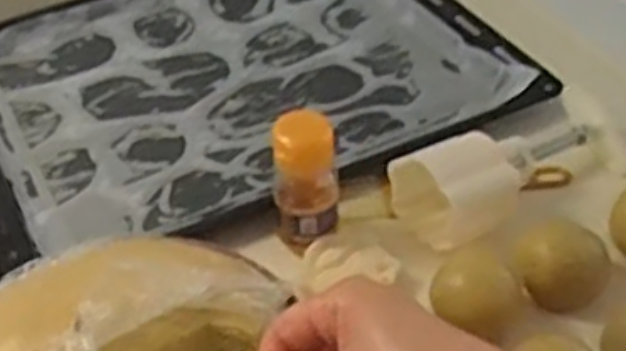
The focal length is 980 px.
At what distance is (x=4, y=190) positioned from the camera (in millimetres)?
605

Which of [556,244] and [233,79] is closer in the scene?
[556,244]

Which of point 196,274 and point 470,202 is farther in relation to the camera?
point 470,202

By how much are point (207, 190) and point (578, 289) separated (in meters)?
0.236

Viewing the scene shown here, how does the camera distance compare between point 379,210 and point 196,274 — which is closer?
point 196,274

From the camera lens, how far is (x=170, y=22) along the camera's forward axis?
2.552 ft

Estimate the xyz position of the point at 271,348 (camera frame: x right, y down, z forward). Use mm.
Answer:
(-19, 79, 443)

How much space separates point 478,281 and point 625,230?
10.2 cm

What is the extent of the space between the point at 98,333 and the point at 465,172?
227mm

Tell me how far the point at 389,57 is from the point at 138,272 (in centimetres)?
31.6

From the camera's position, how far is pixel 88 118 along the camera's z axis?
0.687m

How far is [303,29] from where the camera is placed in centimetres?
76.5

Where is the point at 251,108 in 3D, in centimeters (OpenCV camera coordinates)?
(-4.4, -4.8, 69.6)

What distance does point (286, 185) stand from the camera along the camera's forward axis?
1.809 feet

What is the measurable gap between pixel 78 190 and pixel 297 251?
157 mm

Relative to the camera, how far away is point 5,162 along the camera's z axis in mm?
657

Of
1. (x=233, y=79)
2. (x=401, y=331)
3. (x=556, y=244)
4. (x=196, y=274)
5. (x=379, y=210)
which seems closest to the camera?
(x=401, y=331)

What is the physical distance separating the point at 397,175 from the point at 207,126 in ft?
0.521

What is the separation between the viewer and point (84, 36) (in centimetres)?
76.9

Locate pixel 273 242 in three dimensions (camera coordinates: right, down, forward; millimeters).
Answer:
(-24, 41, 588)

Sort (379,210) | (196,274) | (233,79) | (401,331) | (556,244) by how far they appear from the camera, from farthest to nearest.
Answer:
(233,79)
(379,210)
(556,244)
(196,274)
(401,331)

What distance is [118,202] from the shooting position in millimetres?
625

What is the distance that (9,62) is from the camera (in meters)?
0.745
